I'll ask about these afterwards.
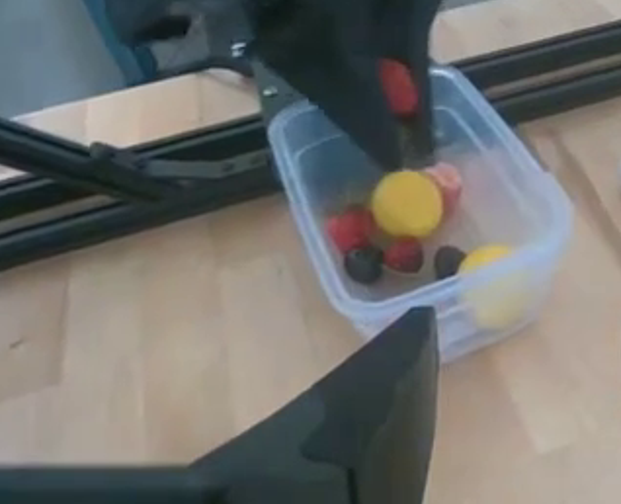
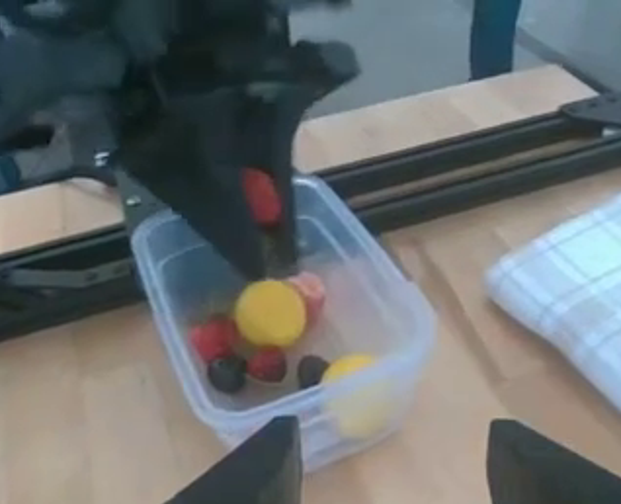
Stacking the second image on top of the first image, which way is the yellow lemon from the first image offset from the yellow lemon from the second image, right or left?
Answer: right
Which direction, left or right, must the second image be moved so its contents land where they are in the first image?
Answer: right
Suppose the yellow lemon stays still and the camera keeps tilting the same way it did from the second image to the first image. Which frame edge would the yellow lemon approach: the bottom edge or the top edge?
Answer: the top edge
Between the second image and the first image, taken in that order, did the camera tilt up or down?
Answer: down
